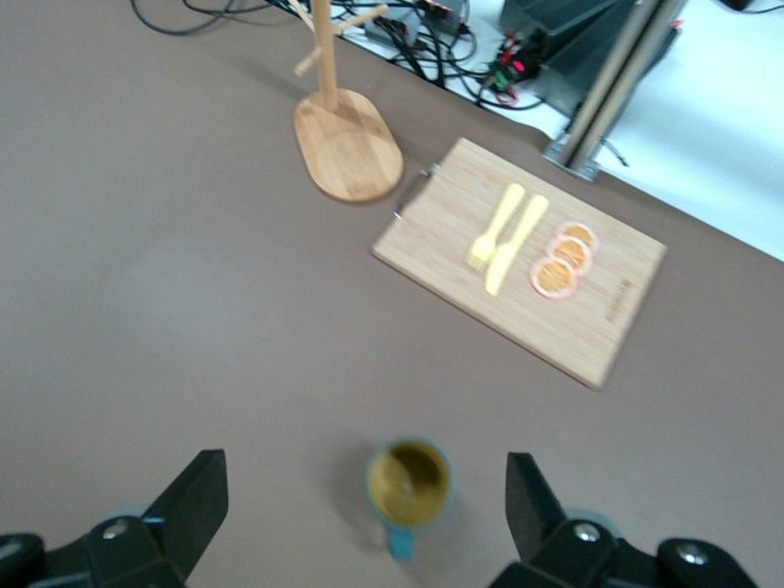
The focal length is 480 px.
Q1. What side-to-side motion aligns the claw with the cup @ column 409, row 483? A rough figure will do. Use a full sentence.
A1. Centering the tool tip on the cup @ column 409, row 483 calls for a sideways translation of 1 in to the right.

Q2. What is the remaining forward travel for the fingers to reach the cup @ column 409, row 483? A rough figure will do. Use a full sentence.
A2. Along where the gripper points, the separation between its tips and the cup @ column 409, row 483 is 14 in.

